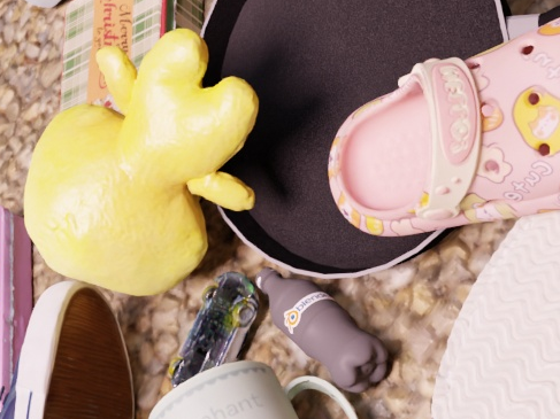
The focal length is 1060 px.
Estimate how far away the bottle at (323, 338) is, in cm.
63.8
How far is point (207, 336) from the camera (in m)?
0.671
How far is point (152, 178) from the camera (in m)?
0.617
